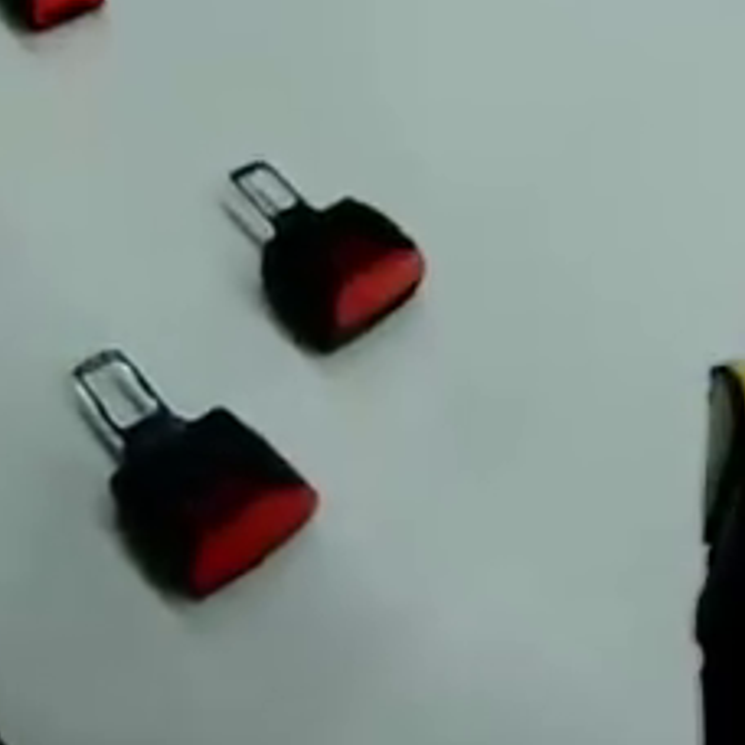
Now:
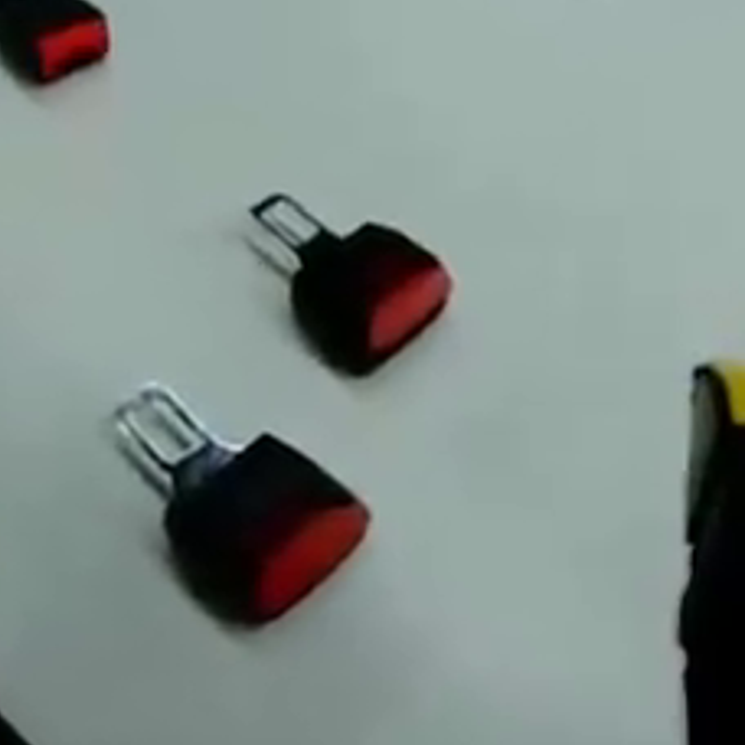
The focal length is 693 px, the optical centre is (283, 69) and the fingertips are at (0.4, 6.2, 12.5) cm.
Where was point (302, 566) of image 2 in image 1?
[244, 544]
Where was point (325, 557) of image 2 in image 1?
[268, 536]
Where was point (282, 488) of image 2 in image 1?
[231, 464]
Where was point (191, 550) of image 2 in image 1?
[137, 517]
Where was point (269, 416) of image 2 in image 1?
[225, 389]
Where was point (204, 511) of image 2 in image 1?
[151, 479]
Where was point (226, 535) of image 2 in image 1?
[171, 507]
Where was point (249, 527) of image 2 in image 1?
[195, 500]
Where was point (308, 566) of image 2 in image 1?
[251, 545]
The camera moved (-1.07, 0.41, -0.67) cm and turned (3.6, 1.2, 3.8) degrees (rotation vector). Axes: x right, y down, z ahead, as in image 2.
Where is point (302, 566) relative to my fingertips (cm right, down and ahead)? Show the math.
Same point in image 1: (244, 544)
Lens distortion: too large to triangulate
Depth by eye ≈ 16.5 cm
Right of the camera ≈ 0.5 cm
Down from the camera ≈ 14.6 cm
From the fingertips = (right, down, depth) - fingertips = (0.5, 14.6, 16.5) - (0.4, 6.2, 12.5) = (0.1, 8.4, 4.0) cm
Between the fingers? no
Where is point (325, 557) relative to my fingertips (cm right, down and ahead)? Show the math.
Same point in image 1: (268, 536)
Lens distortion: too large to triangulate
Depth by eye ≈ 17.0 cm
Right of the camera ≈ 1.2 cm
Down from the camera ≈ 14.6 cm
From the fingertips = (right, down, depth) - fingertips = (1.2, 14.6, 17.0) - (0.4, 6.2, 12.5) = (0.8, 8.4, 4.5) cm
Between the fingers? no
